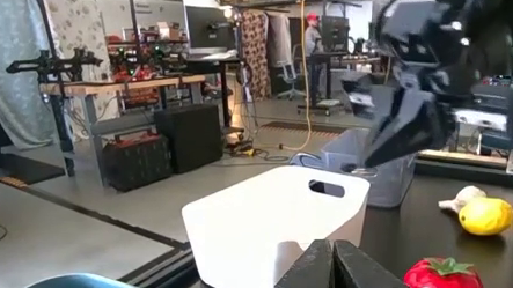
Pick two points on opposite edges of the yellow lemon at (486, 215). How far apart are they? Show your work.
True size ≈ 4.7 cm
Edge pixels: (486, 198), (486, 235)
Size in pixels = 235 - 198 = 37 px
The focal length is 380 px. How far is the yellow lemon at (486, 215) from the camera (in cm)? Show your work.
Distance = focal length * true size / size in pixels = 380 * 4.7 / 37 = 48.3 cm
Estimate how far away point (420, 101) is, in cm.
32.3
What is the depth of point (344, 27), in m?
4.601
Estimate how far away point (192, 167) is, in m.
3.689
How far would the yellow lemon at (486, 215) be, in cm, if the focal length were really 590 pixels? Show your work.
Distance = focal length * true size / size in pixels = 590 * 4.7 / 37 = 74.9 cm
